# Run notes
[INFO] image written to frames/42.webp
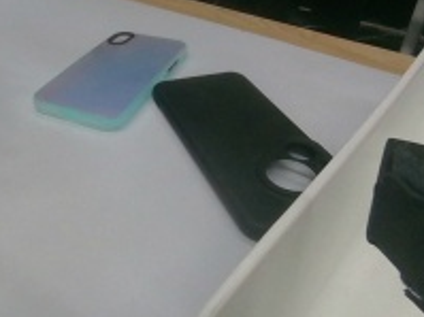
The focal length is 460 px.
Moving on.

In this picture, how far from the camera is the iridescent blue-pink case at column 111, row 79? Approximately 13.9 inches
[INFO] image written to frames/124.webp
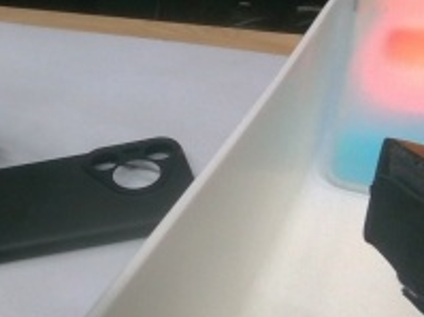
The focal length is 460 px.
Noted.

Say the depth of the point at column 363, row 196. Approximately 10.8 inches
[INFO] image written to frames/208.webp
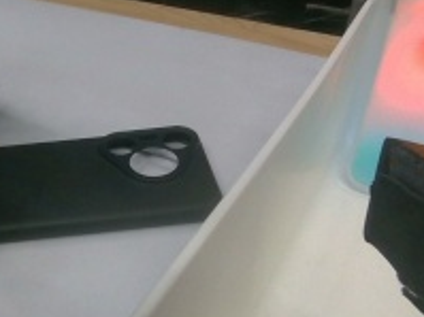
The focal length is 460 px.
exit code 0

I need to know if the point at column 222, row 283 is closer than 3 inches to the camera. No
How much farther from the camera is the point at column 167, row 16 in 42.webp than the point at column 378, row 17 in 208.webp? 8.9 inches
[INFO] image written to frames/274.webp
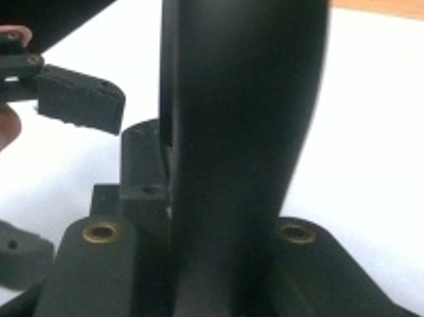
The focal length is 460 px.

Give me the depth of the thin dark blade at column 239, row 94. Approximately 1.8 inches
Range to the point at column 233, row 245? Approximately 2.5 inches
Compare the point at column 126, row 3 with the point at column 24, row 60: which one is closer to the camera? The point at column 24, row 60
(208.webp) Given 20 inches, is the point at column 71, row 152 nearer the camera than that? Yes
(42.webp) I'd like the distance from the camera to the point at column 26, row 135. Approximately 11.8 inches
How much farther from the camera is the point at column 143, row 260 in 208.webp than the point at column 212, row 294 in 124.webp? 2.3 inches
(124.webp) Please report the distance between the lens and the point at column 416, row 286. Approximately 3.6 inches
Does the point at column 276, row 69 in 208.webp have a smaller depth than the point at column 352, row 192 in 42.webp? No
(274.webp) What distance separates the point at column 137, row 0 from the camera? Approximately 22.6 inches
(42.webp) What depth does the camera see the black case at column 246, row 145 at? Approximately 11.7 inches
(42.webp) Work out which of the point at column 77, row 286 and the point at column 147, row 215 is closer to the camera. The point at column 77, row 286
